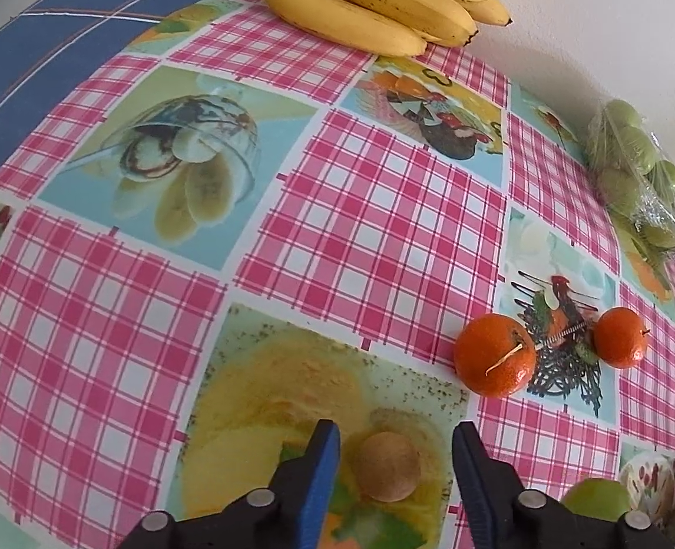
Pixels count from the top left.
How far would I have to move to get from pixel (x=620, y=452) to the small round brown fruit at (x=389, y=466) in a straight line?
About 18.2 centimeters.
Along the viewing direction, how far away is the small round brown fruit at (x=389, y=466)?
About 11.0 centimeters.
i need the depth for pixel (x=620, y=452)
About 16.2 centimeters.
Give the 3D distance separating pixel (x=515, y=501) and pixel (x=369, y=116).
About 21.1 centimeters.
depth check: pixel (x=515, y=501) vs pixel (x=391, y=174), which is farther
Pixel (x=391, y=174).
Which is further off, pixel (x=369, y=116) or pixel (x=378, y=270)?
Pixel (x=369, y=116).
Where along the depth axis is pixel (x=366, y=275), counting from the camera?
About 16.5 centimeters.
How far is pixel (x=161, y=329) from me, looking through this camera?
About 13.0 centimeters.
